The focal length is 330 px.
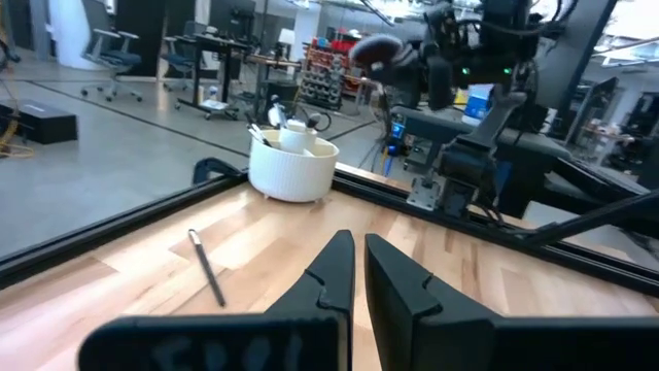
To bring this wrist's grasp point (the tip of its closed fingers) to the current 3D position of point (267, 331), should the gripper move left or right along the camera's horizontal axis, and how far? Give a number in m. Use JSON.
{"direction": "left", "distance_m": 0.017}

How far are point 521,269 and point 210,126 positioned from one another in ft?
12.925

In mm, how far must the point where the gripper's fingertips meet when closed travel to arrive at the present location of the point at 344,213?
456

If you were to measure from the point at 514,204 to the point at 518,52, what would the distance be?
0.539m

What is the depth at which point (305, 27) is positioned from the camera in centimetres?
479.8

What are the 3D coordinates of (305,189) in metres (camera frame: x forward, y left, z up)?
(0.547, 0.045, -0.001)

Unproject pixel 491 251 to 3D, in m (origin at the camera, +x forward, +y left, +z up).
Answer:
(0.548, -0.262, -0.105)

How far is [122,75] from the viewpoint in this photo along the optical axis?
4.878 meters

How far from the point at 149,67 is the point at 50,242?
213.69 inches

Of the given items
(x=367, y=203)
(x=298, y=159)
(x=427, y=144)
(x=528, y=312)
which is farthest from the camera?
(x=427, y=144)

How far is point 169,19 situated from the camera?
15.803ft

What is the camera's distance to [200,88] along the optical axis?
428.1 cm

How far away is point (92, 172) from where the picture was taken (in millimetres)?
2303

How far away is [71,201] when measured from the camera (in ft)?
6.348

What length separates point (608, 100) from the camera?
3729 mm

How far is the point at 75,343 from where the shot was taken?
253mm

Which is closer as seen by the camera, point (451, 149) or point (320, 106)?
point (451, 149)

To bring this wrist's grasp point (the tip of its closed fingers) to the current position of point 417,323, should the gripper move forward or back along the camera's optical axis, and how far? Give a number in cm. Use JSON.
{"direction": "back", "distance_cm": 5.0}

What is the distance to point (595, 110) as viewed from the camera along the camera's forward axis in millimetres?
3784

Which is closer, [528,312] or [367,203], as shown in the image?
[528,312]

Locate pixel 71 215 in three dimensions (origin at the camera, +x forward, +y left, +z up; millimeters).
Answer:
(1802, 1426, -150)

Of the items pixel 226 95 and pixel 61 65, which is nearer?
pixel 226 95

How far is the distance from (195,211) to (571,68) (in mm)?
842

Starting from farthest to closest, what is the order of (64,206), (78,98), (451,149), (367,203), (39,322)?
(78,98) → (64,206) → (367,203) → (451,149) → (39,322)

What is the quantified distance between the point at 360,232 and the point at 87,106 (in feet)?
13.951

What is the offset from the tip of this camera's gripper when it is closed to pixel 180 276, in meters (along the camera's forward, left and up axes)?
(0.235, 0.168, -0.072)

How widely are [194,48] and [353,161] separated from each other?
2584mm
